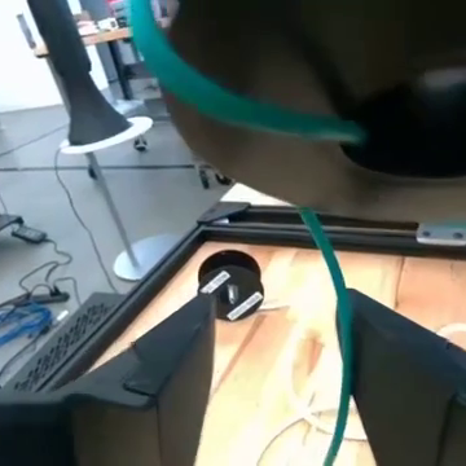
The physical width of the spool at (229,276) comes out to 6cm.
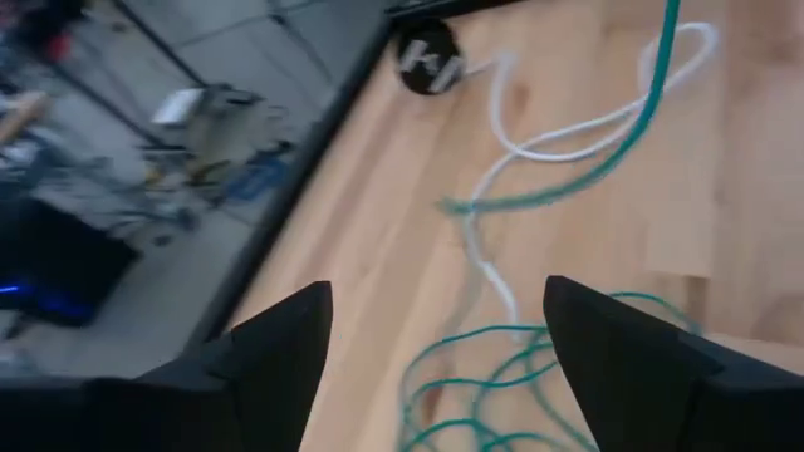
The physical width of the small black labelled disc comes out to 6cm.
